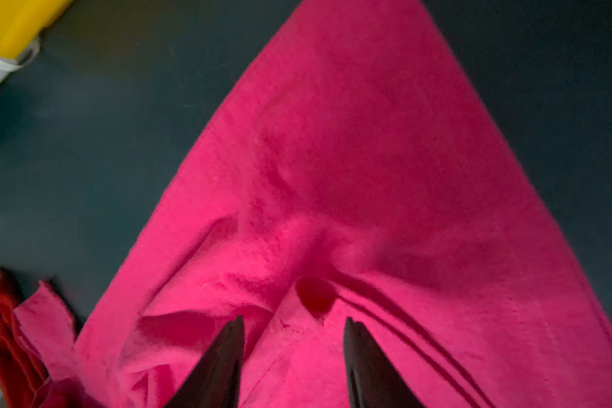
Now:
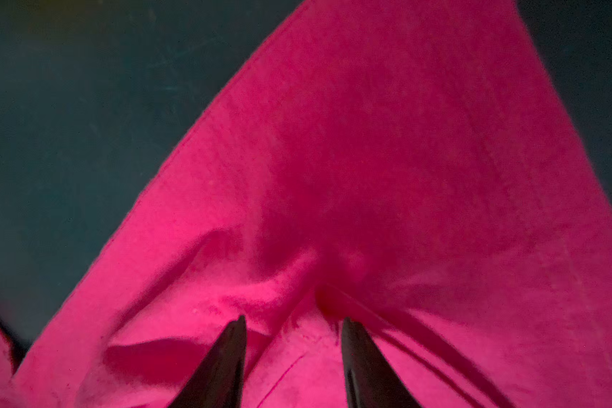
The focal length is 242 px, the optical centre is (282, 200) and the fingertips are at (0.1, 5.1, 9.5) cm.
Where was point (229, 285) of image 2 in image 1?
[231, 263]
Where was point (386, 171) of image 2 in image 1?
[345, 163]
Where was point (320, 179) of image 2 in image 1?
[295, 172]
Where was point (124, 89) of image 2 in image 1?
[154, 109]
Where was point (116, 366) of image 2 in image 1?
[148, 331]
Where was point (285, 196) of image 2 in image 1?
[267, 186]
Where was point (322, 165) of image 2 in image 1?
[295, 160]
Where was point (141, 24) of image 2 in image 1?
[165, 58]
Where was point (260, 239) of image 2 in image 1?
[250, 223]
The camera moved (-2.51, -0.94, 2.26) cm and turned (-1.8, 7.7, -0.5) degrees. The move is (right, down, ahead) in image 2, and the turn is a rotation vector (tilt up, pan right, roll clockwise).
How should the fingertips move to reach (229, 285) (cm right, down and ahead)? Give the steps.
Same point in image 1: (231, 263)
Lens distortion: small
Corrected for the turn = (231, 263) rotated by (1.8, -7.7, 0.5) degrees = (196, 257)
Shift in x = 196 - 229 = -33 px
Pixels from centre = 196 - 282 = -86 px
Depth = (focal length * move right - pixels from centre * move ahead) / shift = (242 * (-2.51) - (-86) * 2.26) / (-33) = (-607.42 - (-194.36)) / (-33) = -413.06 / (-33) = 12.5 cm
Right of the camera ~ -2.7 cm
Down from the camera ~ 4.1 cm
From the fingertips = (right, down, depth) - fingertips = (-2.7, 4.1, 12.5) - (0.1, 5.1, 9.5) = (-2.8, -1.0, 3.0) cm
Between the fingers? no
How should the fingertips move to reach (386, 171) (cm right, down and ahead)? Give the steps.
Same point in image 1: (345, 163)
Lens distortion: small
Corrected for the turn = (345, 163) rotated by (1.8, -7.7, 0.5) degrees = (312, 157)
Shift in x = 312 - 386 = -74 px
Pixels from centre = 312 - 282 = 30 px
Depth = (focal length * move right - pixels from centre * move ahead) / shift = (242 * (-2.51) - 30 * 2.26) / (-74) = (-607.42 - 67.8) / (-74) = -675.22 / (-74) = 9.1 cm
Right of the camera = (x - centre x) * depth / focal length = (386 - 282) * 9.1 / 242 = 3.9 cm
Down from the camera = (y - centre y) * depth / focal length = (171 - 200) * 9.1 / 242 = -1.1 cm
From the fingertips = (right, down, depth) - fingertips = (3.9, -1.1, 9.1) - (0.1, 5.1, 9.5) = (3.8, -6.2, -0.4) cm
Between the fingers? no
